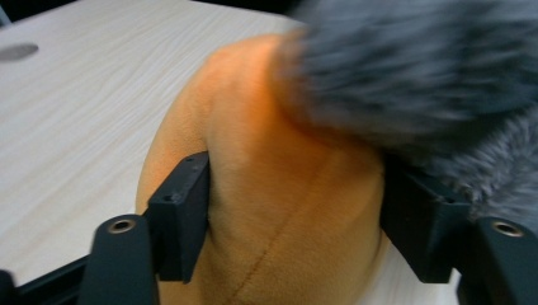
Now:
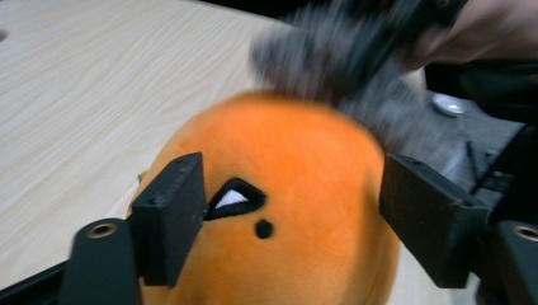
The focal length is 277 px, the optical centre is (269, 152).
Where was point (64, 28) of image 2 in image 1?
[89, 39]
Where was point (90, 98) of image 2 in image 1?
[107, 107]
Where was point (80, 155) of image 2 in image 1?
[93, 166]
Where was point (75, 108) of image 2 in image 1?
[92, 117]
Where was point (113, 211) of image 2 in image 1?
hidden
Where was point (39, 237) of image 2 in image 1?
[46, 251]
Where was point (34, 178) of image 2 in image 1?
[48, 189]
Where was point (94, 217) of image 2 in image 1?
hidden
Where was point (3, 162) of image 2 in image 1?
[21, 173]
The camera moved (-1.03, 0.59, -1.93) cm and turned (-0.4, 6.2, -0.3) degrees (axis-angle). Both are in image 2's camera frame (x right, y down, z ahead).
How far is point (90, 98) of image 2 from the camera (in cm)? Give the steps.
Same point in image 1: (107, 107)
Lens distortion: small
With the camera's turn undone = (107, 107) rotated by (0.4, -6.2, 0.3) degrees = (64, 101)
Shift in x = 64 − 90 = -26 px
Pixels from centre = 64 − 269 = -205 px
Depth = (focal length × move right − pixels from centre × move ahead) / shift = (277 × (-1.03) − (-205) × (-1.93)) / (-26) = (-285.31 − 395.65) / (-26) = -680.96 / (-26) = 26.2 cm
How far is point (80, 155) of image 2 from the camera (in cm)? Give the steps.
Same point in image 1: (93, 166)
Lens distortion: small
With the camera's turn undone = (93, 166) rotated by (0.4, -6.2, 0.3) degrees = (48, 164)
Shift in x = 48 − 80 = -32 px
Pixels from centre = 48 − 269 = -221 px
Depth = (focal length × move right − pixels from centre × move ahead) / shift = (277 × (-1.03) − (-221) × (-1.93)) / (-32) = (-285.31 − 426.53) / (-32) = -711.84 / (-32) = 22.2 cm
